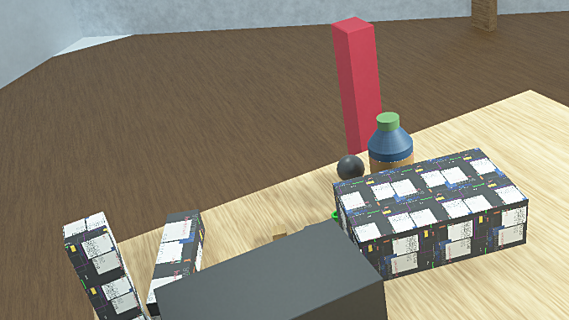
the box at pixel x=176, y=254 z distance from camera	0.718 meters
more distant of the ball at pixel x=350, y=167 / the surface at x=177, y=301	the ball at pixel x=350, y=167
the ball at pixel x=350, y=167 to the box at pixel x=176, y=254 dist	0.278 meters
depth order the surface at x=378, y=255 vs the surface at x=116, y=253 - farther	the surface at x=378, y=255
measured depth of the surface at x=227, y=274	0.604 meters
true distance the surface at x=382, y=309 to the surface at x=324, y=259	0.078 meters
